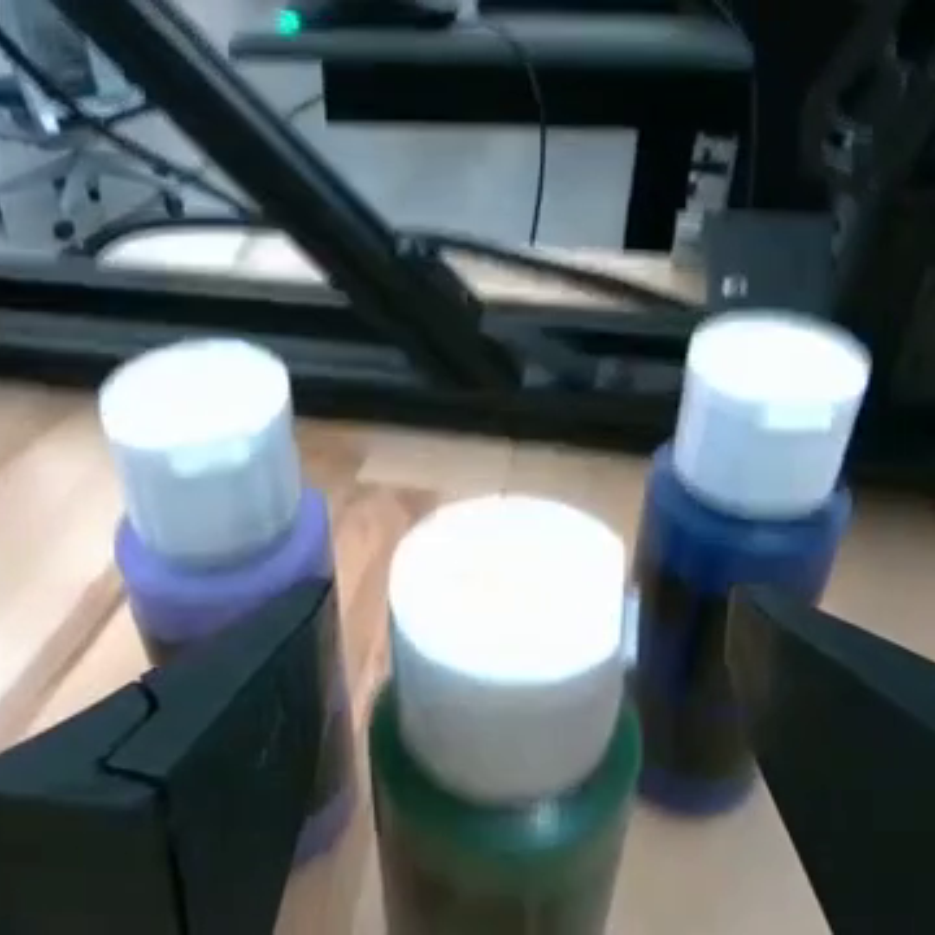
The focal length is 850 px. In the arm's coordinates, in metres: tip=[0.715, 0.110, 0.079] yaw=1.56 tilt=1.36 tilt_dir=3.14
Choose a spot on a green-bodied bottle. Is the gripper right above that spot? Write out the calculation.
Green-bodied bottle: at (507, 681)
Going straight down, the gripper lands at: (540, 616)
Offset right in the picture ≈ -0.005 m
Offset up in the picture ≈ -0.023 m
Picture right, in the arm's axes = (cos(yaw), sin(yaw)) = (cos(1.56), sin(1.56)) = (0.011, 1.000)
Picture up, in the arm's axes = (-sin(yaw), cos(yaw)) = (-1.000, 0.011)
Move = offset right · picture right + offset up · picture up = -0.005 · (0.011, 1.000) + (-0.023) · (-1.000, 0.011) = (0.023, -0.005) m
New position = tip + move = (0.715, 0.110) + (0.023, -0.005) = (0.738, 0.105) m
Length of the move = √(0.023² + (-0.005)²) = 0.024 m
Lined up (within 0.02 m)? 0.024 ≥ 0.02, so no
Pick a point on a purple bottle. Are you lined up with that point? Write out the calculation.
Purple bottle: at (211, 531)
Going straight down, the gripper lands at: (540, 616)
Offset right in the picture ≈ -0.045 m
Offset up in the picture ≈ 0.015 m
Picture right, in the arm's axes = (cos(yaw), sin(yaw)) = (cos(1.56), sin(1.56)) = (0.011, 1.000)
Picture up, in the arm's axes = (-sin(yaw), cos(yaw)) = (-1.000, 0.011)
Move = offset right · picture right + offset up · picture up = -0.045 · (0.011, 1.000) + 0.015 · (-1.000, 0.011) = (-0.015, -0.045) m
New position = tip + move = (0.715, 0.110) + (-0.015, -0.045) = (0.700, 0.065) m
Length of the move = √((-0.015)² + (-0.045)²) = 0.047 m
Lined up (within 0.02 m)? 0.047 ≥ 0.02, so no
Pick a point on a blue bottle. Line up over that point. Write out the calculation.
Blue bottle: at (749, 557)
Going straight down, the gripper lands at: (540, 616)
Offset right in the picture ≈ 0.036 m
Offset up in the picture ≈ 0.024 m
Picture right, in the arm's axes = (cos(yaw), sin(yaw)) = (cos(1.56), sin(1.56)) = (0.011, 1.000)
Picture up, in the arm's axes = (-sin(yaw), cos(yaw)) = (-1.000, 0.011)
Move = offset right · picture right + offset up · picture up = 0.036 · (0.011, 1.000) + 0.024 · (-1.000, 0.011) = (-0.024, 0.036) m
New position = tip + move = (0.715, 0.110) + (-0.024, 0.036) = (0.691, 0.146) m
Length of the move = √((-0.024)² + 0.036²) = 0.043 m
Lined up to begin with (within 0.02 m)? 0.043 ≥ 0.02, so no
